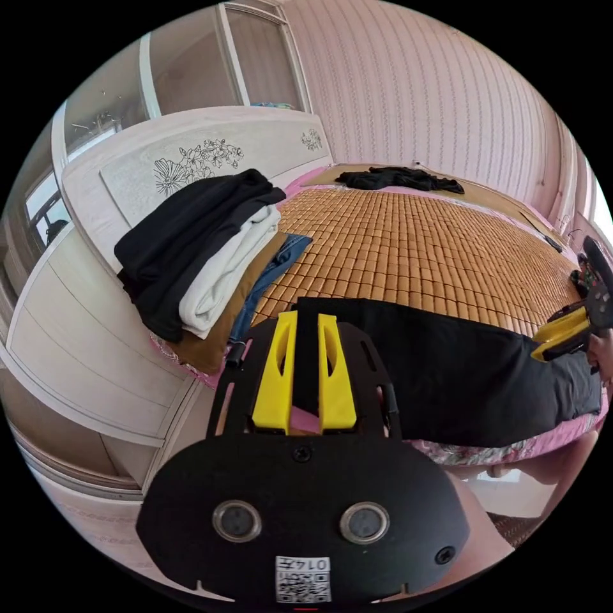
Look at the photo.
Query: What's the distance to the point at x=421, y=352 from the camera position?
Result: 265 millimeters or so.
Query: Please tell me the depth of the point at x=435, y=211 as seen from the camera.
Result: 602 millimeters, roughly.
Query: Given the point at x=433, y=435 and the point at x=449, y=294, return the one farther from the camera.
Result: The point at x=449, y=294 is the more distant one.
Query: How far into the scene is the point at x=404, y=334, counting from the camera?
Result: The depth is 290 millimeters.
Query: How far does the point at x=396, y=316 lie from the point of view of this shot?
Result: 309 millimeters from the camera.
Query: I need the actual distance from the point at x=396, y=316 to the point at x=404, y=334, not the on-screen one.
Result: Somewhere around 37 millimeters.
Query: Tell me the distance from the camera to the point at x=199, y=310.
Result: Around 246 millimeters.
